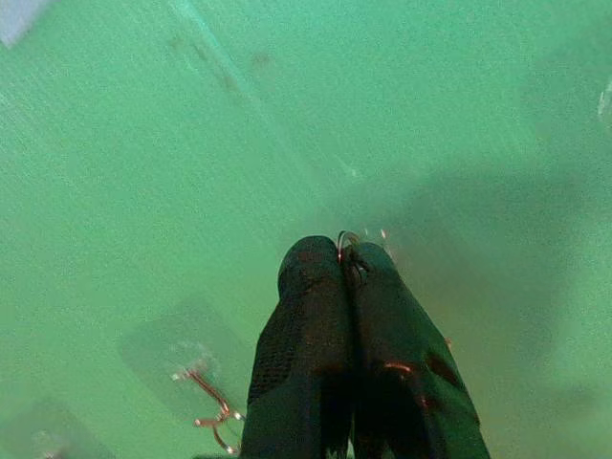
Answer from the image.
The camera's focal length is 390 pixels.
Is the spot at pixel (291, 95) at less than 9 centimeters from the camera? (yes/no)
No.
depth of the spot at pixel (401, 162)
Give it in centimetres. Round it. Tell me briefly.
Estimated at 11 centimeters.
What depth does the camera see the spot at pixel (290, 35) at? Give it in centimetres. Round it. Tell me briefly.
About 11 centimeters.
